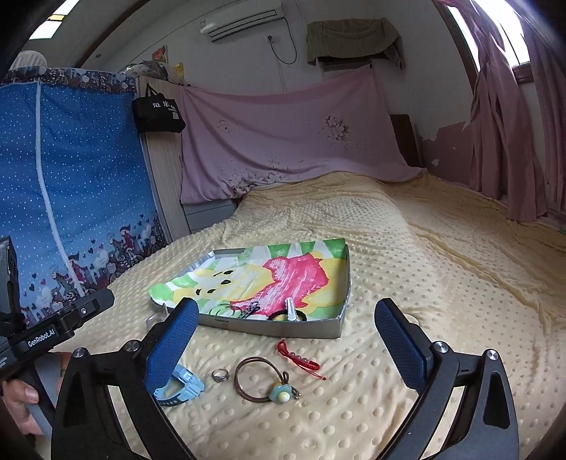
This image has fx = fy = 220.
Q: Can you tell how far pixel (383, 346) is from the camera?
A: 21.5 centimetres
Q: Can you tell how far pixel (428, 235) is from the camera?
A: 56.0 centimetres
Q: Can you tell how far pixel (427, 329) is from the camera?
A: 21.5 centimetres
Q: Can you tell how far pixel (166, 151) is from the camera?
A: 138.5 centimetres
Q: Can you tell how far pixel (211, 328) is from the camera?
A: 30.0 centimetres
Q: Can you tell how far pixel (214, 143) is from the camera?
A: 157.7 centimetres
